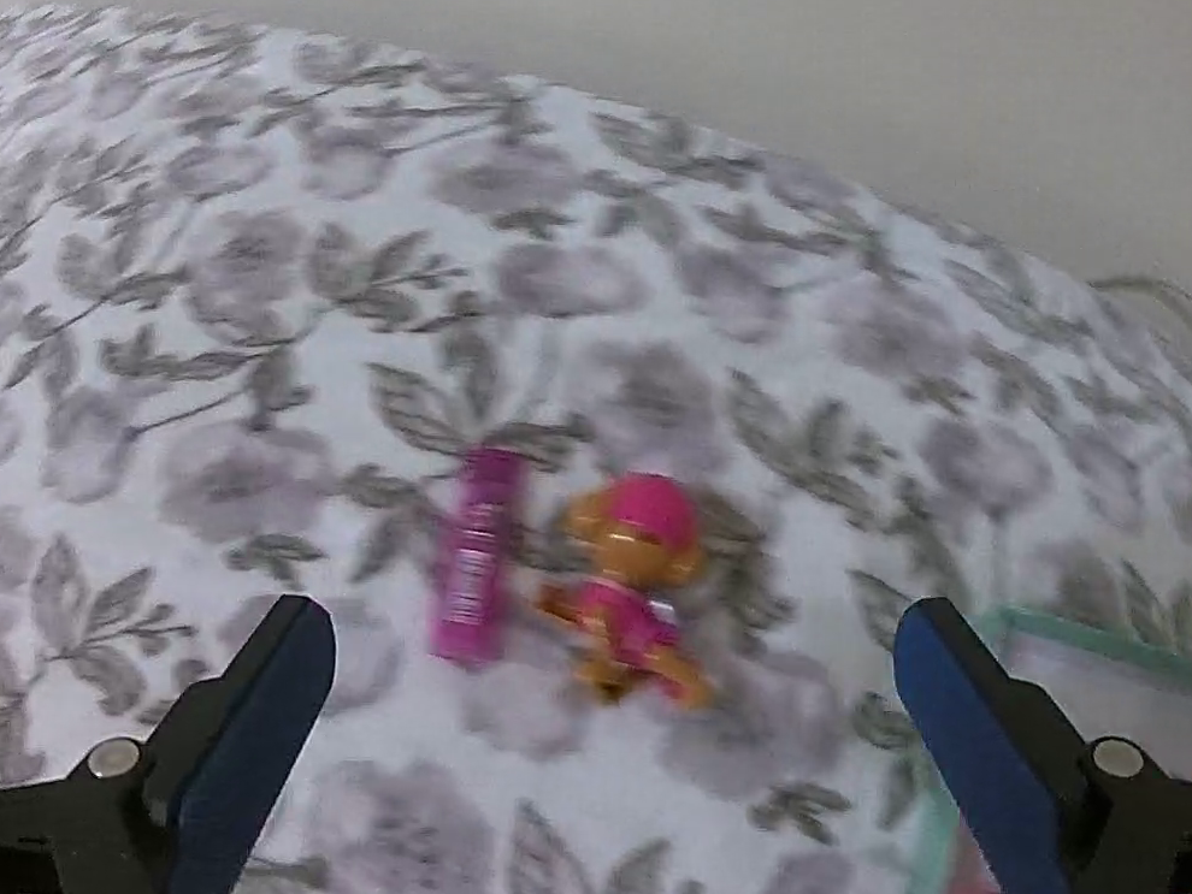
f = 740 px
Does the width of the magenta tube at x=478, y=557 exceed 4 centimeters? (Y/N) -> N.
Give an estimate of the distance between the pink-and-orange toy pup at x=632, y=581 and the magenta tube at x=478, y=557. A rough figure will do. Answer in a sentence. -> That's roughly 5 centimeters.
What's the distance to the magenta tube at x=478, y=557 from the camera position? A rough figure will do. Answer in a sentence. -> Its depth is about 25 centimeters.
